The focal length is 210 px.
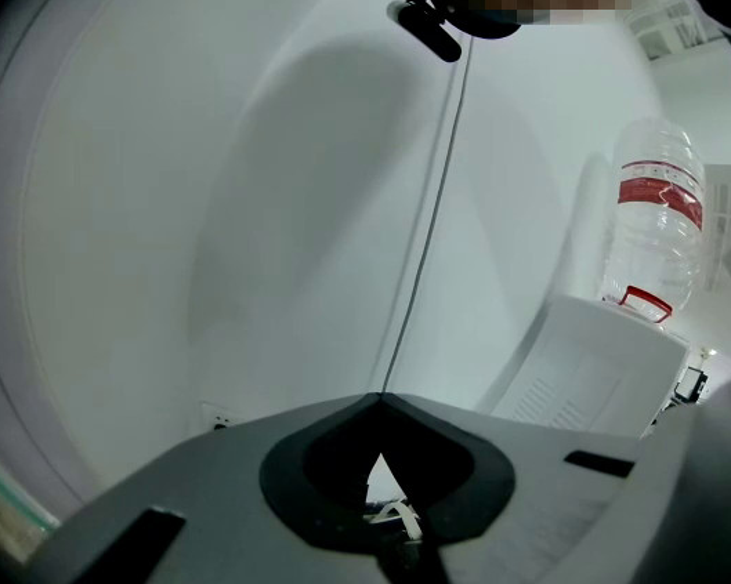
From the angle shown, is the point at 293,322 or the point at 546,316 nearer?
the point at 293,322

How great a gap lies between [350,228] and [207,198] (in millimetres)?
192

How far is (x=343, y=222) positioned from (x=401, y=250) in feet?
0.283

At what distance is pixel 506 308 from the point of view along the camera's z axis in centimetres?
33.4

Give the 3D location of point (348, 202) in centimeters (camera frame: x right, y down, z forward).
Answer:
(-2.2, -11.4, 25.3)

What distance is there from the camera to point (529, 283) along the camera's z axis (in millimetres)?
327

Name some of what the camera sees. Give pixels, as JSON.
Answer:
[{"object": "bottle", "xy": [655, 218]}]

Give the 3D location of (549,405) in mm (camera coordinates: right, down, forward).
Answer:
(348, 219, 284)

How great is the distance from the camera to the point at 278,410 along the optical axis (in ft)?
1.060

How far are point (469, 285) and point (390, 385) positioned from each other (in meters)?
0.217

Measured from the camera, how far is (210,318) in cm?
26.9

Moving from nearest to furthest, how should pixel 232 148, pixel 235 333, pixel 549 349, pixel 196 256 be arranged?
pixel 232 148 → pixel 196 256 → pixel 235 333 → pixel 549 349

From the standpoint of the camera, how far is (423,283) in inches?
11.74

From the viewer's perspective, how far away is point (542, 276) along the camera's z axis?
326 mm

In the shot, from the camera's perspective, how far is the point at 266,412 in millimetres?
321

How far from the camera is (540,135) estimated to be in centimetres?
24.2

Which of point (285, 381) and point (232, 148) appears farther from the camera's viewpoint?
point (285, 381)

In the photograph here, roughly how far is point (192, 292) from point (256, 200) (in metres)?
0.157
